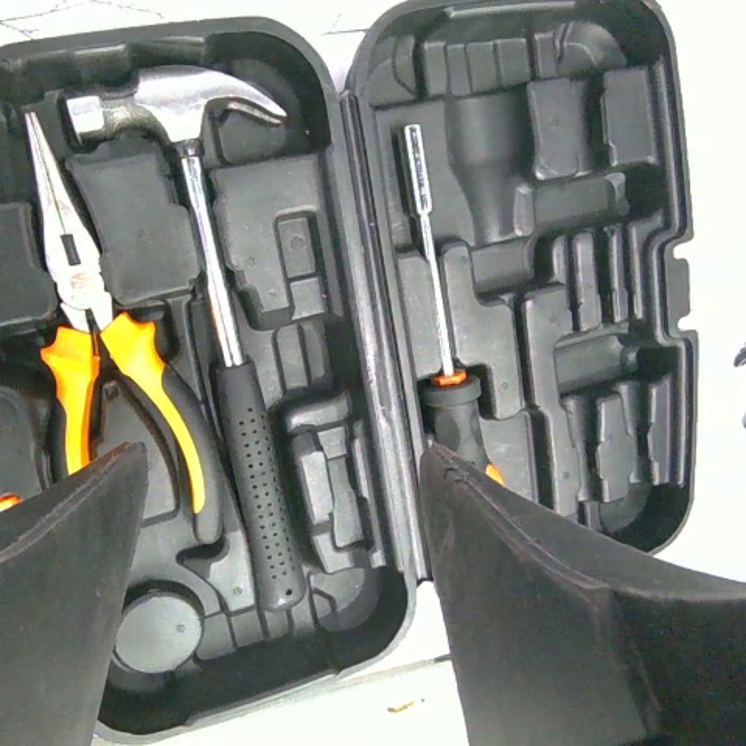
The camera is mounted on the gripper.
**Question:** A stop to keep the black-and-orange screwdriver near (449, 397) from being dragged toward the gripper should go on which side of the black-and-orange screwdriver near (449, 397), left or right, in the camera's view?
**Answer:** Left

**Question:** If you crop this photo from the bottom edge upward, is the black-and-orange screwdriver near (449, 397) the last of the two to be cut away, compared with the hammer near (165, 101)?
**Answer:** No

**Question:** Counting everything to the gripper's right as seen by the camera, is the orange-handled pliers near (72, 358) one of the things counted?
**Answer:** No

**Question:** Scanning the image from left to right, is the orange-handled pliers near (72, 358) passed before the black-and-orange screwdriver near (449, 397)?
**Answer:** Yes

**Question:** In image coordinates where y increases downward, which object has the smaller y value: the black-and-orange screwdriver near (449, 397) or the hammer near (165, 101)?
**Answer:** The hammer

**Question:** With pixel x growing to the right, is the gripper's x-coordinate smaller or larger than the hammer near (165, 101)'s in the camera image?
**Answer:** Larger

